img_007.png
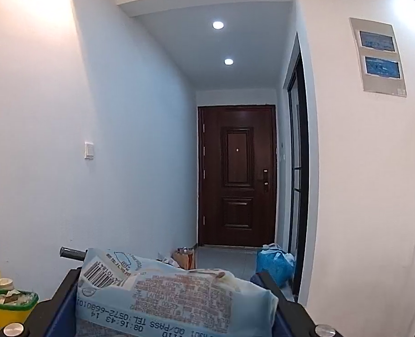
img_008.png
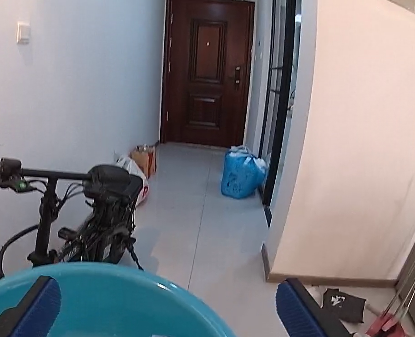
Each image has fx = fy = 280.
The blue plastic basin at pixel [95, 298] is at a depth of 0.31 m.
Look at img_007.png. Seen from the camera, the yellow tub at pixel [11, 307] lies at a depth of 0.49 m.
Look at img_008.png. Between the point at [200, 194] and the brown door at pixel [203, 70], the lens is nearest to the point at [200, 194].
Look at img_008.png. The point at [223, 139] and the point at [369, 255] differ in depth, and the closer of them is the point at [369, 255].
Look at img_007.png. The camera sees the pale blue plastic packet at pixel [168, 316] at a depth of 0.08 m.
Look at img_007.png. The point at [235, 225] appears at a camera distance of 4.25 m.
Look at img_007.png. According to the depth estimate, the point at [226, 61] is 3.22 m from the camera.
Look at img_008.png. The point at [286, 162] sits 1.54 m from the camera.
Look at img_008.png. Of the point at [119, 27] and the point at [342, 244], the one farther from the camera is the point at [119, 27].
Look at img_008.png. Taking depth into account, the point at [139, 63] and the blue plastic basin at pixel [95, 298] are 2.74 m apart.
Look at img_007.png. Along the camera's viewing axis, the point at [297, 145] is 2.87 m out.
